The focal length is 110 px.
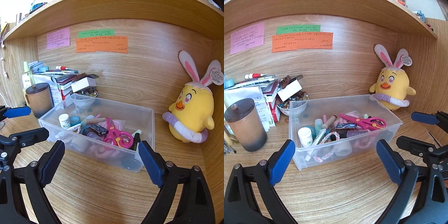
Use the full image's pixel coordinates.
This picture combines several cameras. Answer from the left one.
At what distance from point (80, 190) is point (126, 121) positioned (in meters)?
0.230

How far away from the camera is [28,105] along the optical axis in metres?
0.356

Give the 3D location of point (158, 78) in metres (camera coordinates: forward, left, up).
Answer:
(0.335, -0.164, 0.118)

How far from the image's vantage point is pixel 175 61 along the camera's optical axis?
28.3 centimetres

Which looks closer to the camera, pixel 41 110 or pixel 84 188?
pixel 84 188

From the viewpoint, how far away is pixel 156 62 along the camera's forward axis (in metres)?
0.309

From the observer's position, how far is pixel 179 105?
261mm

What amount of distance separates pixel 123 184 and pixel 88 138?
0.118m

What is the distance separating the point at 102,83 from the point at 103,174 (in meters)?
0.324

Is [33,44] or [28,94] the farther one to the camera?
[33,44]

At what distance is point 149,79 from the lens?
1.141 feet

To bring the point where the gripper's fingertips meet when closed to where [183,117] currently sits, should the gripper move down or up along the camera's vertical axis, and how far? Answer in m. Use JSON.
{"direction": "up", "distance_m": 0.028}

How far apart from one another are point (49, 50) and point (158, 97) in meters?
0.526

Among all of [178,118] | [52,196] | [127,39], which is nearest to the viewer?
[52,196]

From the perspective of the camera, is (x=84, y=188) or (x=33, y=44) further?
(x=33, y=44)

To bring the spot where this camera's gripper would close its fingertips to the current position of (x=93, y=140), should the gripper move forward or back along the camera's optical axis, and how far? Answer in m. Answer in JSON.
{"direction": "forward", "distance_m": 0.053}

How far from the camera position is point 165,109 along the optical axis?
0.382 metres

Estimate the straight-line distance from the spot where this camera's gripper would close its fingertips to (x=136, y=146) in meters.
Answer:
0.112

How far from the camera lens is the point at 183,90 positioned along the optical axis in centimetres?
25.8

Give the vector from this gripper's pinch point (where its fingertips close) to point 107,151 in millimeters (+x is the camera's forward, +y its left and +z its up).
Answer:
(56, -5, -31)

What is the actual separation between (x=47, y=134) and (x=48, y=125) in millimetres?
100

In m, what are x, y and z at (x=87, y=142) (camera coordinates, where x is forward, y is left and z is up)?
(0.188, 0.044, -0.056)

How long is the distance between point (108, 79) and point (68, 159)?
31.0 cm

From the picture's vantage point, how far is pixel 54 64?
1.386ft

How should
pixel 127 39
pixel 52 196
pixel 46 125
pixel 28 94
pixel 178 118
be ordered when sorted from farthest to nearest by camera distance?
pixel 127 39 > pixel 28 94 > pixel 178 118 > pixel 46 125 > pixel 52 196

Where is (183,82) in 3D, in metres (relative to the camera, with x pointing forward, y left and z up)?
(0.307, -0.256, 0.105)

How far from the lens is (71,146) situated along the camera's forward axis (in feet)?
0.733
